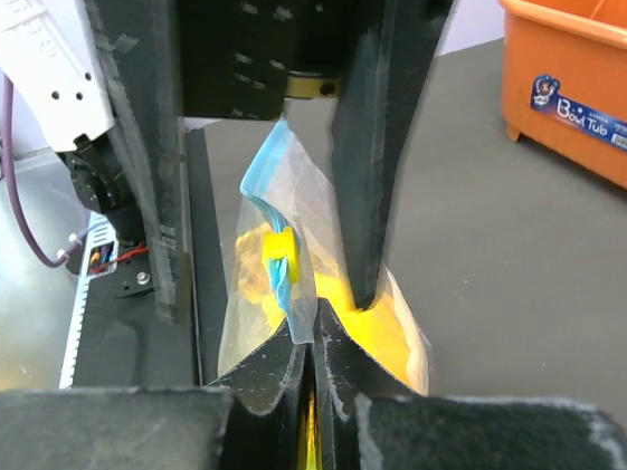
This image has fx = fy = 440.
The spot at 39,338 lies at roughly 0.460 m from the camera.
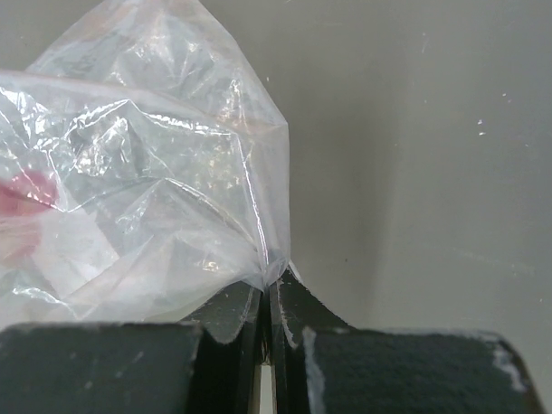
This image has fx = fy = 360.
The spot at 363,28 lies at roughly 0.179 m from the camera.
